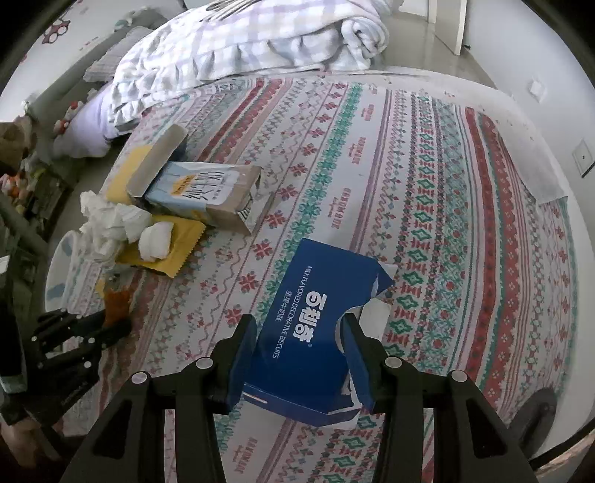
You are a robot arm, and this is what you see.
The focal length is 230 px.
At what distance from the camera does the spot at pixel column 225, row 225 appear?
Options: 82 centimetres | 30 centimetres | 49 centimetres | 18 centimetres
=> 18 centimetres
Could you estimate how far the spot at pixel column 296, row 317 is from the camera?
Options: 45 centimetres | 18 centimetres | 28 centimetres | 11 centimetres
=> 11 centimetres
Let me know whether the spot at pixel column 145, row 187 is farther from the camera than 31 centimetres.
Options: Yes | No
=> No
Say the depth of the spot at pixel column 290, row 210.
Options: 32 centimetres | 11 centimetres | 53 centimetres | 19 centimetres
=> 19 centimetres
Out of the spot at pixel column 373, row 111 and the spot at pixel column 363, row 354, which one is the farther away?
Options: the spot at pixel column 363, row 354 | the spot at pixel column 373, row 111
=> the spot at pixel column 373, row 111
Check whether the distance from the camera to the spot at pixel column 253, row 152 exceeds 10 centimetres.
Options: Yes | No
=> Yes
